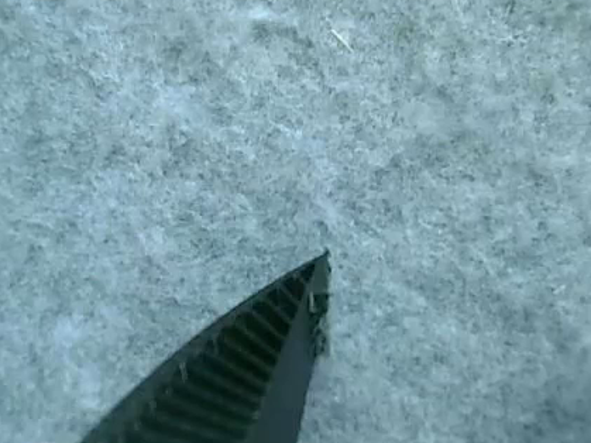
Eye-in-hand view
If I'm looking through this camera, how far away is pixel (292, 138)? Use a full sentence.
The estimated depth of pixel (292, 138) from the camera is 13.4cm.
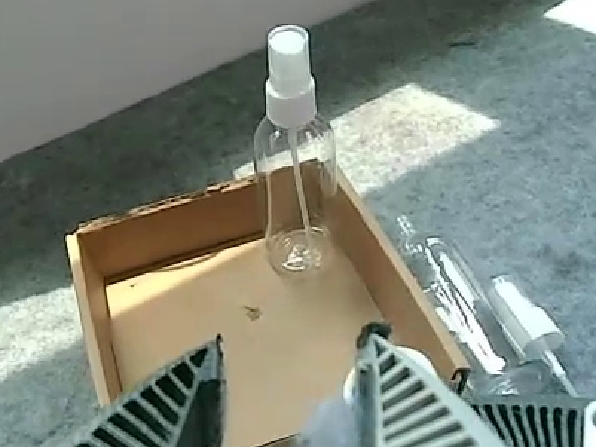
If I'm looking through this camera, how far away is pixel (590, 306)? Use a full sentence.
The estimated depth of pixel (590, 306) from the camera is 34.8cm.
